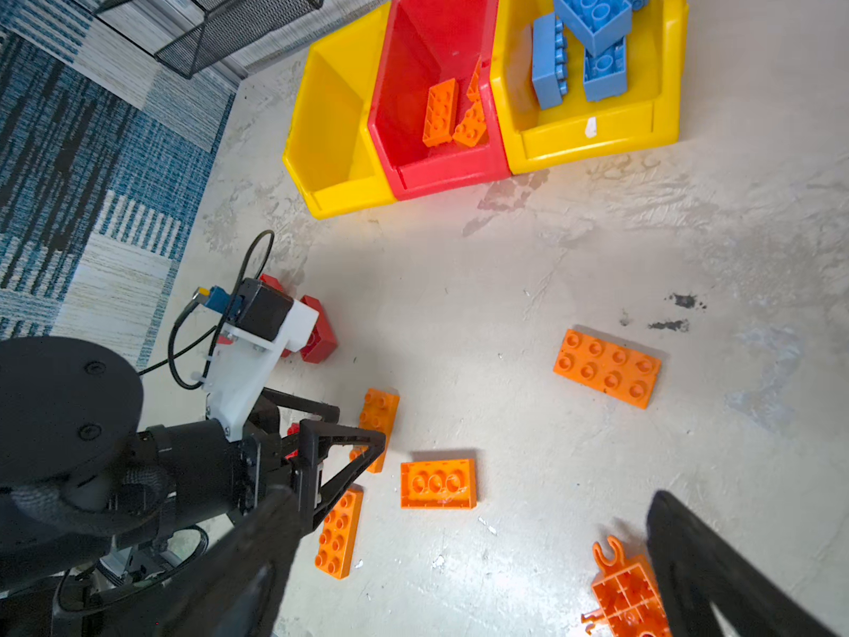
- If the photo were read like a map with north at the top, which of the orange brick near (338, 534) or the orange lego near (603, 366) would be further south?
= the orange brick
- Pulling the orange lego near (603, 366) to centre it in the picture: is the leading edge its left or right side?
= left
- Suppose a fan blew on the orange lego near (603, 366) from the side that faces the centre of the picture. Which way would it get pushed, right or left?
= right
